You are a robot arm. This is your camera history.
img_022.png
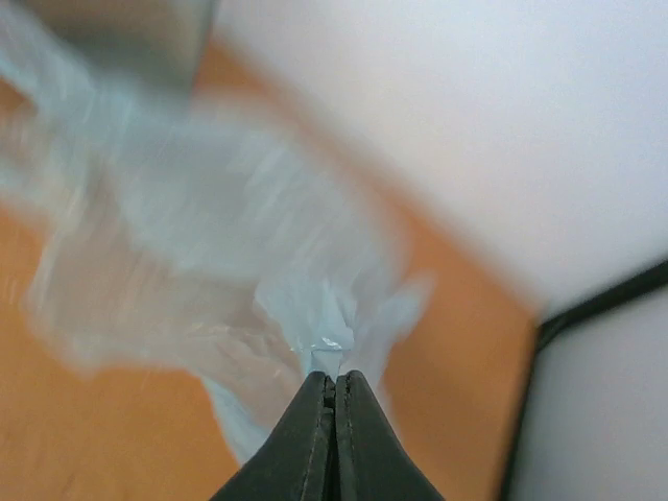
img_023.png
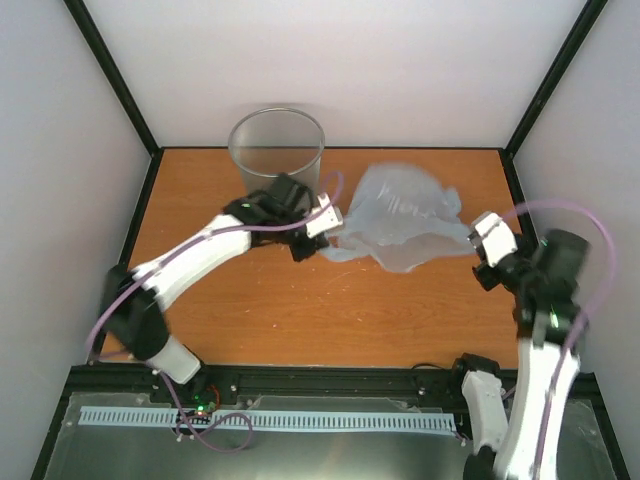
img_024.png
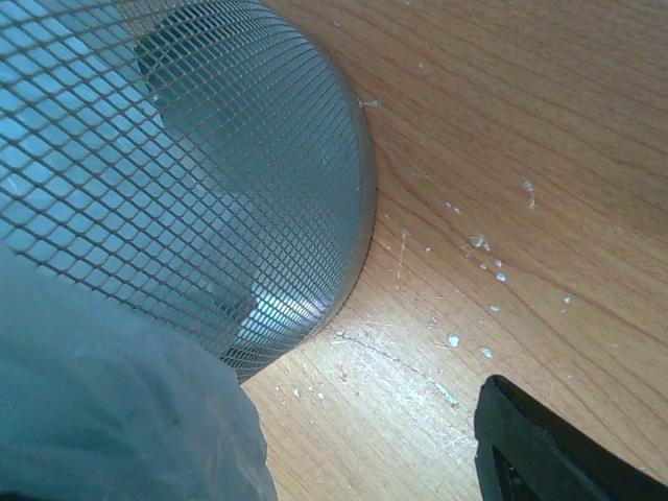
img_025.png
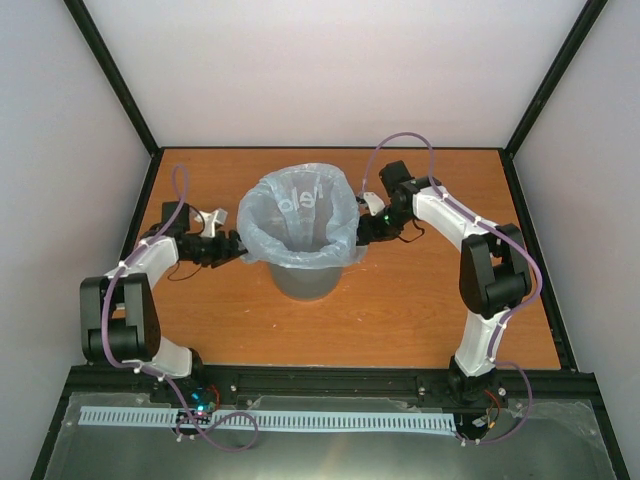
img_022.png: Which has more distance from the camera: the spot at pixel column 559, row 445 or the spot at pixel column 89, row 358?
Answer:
The spot at pixel column 559, row 445
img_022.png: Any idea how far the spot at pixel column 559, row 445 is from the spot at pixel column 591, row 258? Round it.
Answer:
About 27 centimeters
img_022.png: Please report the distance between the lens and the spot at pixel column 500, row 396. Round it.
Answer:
About 59 centimeters
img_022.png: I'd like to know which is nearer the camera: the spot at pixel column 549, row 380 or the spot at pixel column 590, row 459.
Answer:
The spot at pixel column 590, row 459
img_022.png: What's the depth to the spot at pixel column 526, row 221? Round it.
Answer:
About 62 centimeters
